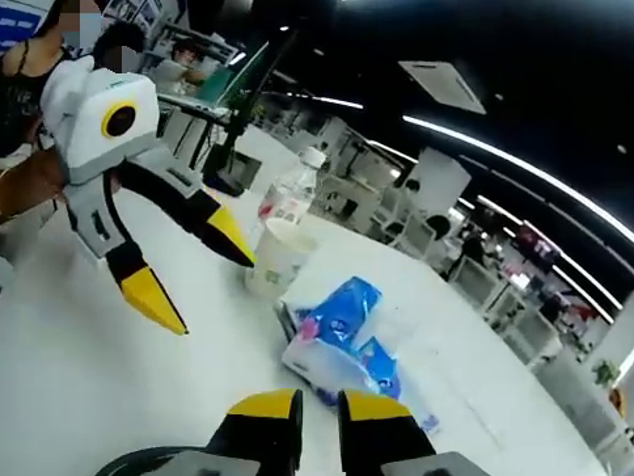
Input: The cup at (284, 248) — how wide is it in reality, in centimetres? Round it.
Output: 6
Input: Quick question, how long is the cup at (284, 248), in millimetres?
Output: 98
